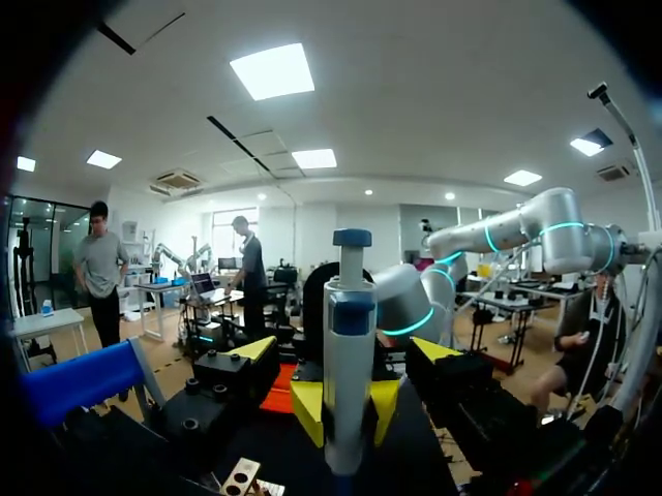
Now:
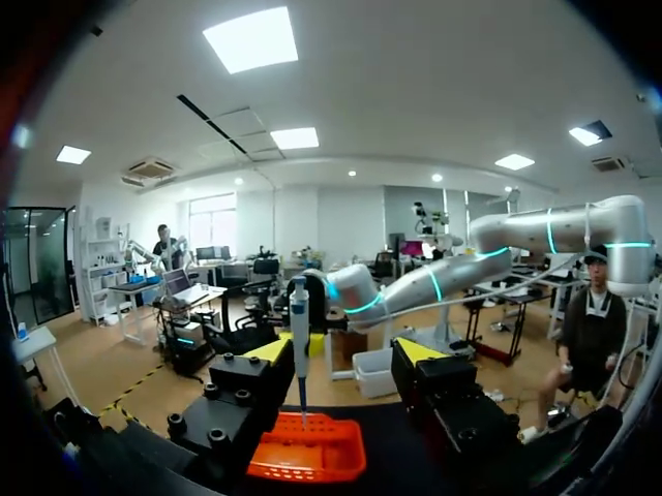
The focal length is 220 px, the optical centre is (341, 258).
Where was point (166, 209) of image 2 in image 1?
[191, 218]
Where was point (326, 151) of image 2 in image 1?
[343, 171]
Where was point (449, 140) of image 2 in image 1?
[458, 159]
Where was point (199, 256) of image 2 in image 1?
[220, 266]
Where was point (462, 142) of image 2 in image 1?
[470, 160]
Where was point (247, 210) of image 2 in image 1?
[269, 224]
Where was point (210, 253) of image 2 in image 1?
[231, 264]
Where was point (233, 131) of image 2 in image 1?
[257, 150]
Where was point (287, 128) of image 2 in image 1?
[307, 149]
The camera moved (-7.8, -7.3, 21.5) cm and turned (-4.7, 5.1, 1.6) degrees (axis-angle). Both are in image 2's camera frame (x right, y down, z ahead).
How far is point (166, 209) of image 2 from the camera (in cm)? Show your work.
In image 1: (191, 218)
Lens distortion: too large to triangulate
Depth ≈ 421.0 cm
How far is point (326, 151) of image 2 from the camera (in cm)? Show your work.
In image 1: (343, 171)
Lens distortion: too large to triangulate
Depth ≈ 324.4 cm
